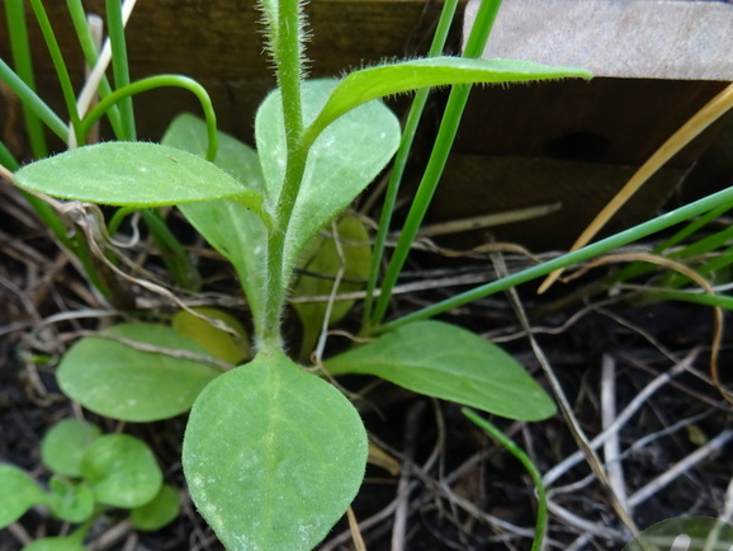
Not the length, the width: how wide is the small round leaf at <136, 372>? No need to be exact. Answer in a sentence.
I'd estimate 26 mm.
Which has the larger distance to the camera, the oval green leaf at <429, 78> or the green plant at <69, 502>? Answer in a sentence.
It's the green plant.
Guess how far the small round leaf at <136, 372> is from the lens. No need to be exact. Answer in a sentence.
It's 220 mm away.
How far does the oval green leaf at <429, 78> extend at its longest? No need to be exact. Answer in a sentence.
I'd guess 48 mm.
Taking depth into account, what's the distance between the green plant at <69, 502> and the small round leaf at <136, 372>? No need to be exact. Tell me briefly.
Around 40 mm, point to point.
